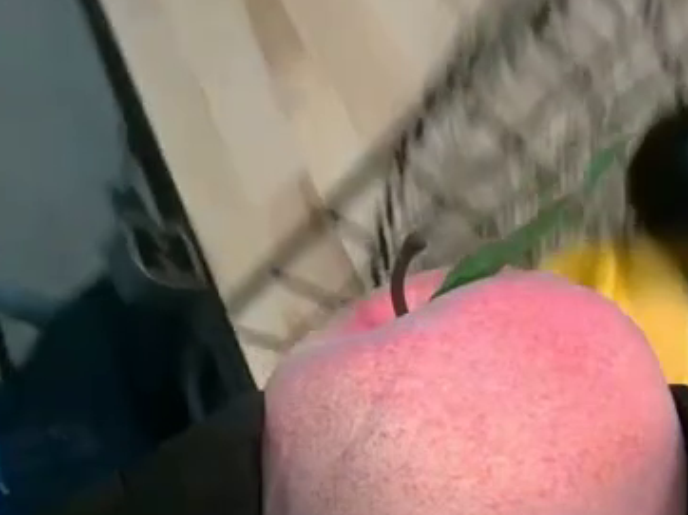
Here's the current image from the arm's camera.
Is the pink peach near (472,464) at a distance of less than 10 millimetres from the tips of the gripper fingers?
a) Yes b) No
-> b
